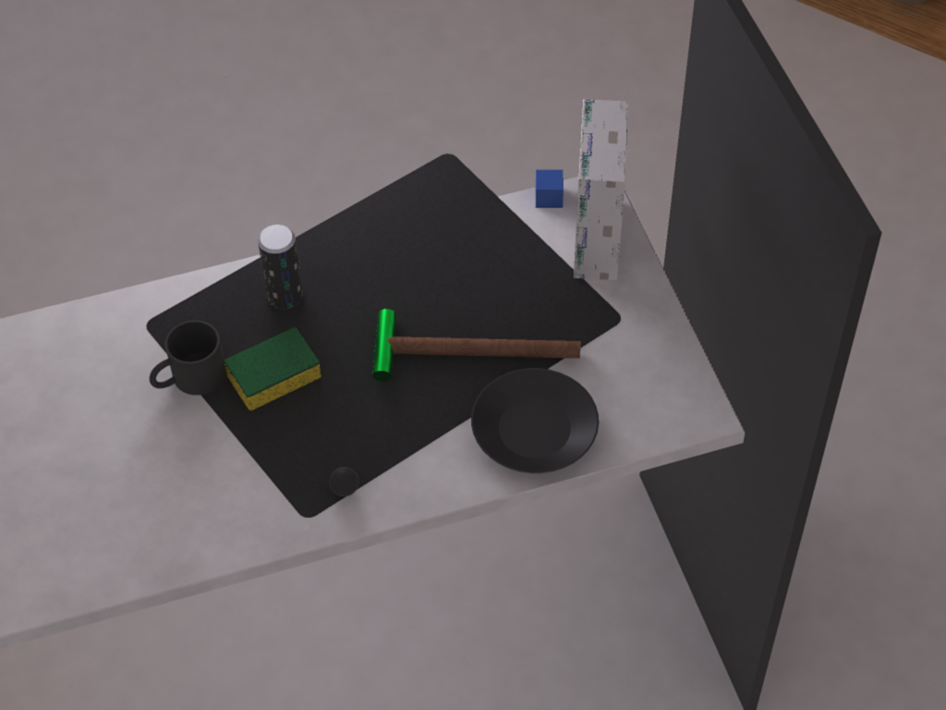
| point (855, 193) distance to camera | 2.2 m |
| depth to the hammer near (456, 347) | 2.5 m |
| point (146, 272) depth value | 3.9 m |
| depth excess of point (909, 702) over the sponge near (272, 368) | 0.8 m |
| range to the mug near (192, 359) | 2.5 m |
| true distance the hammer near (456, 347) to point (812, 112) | 1.9 m |
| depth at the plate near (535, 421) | 2.5 m |
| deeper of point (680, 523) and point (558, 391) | Point (680, 523) |
